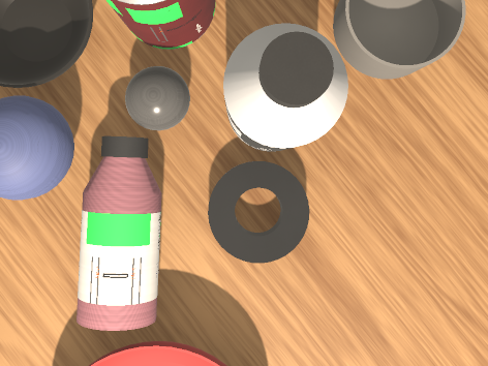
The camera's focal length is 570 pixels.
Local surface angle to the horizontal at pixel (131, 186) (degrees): 37
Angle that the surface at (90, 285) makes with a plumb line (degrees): 58
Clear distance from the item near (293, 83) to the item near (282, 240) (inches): 0.3
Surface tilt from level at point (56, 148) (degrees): 60
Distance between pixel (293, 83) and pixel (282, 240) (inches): 6.8
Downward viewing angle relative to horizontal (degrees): 88
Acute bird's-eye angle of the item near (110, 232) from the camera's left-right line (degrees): 88
